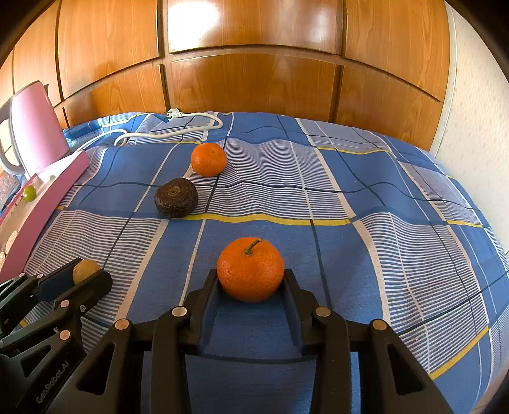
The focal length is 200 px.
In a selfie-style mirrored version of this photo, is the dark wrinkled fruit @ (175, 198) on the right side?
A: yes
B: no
A
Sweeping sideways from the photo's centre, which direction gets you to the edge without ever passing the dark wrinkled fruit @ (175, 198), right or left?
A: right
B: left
A
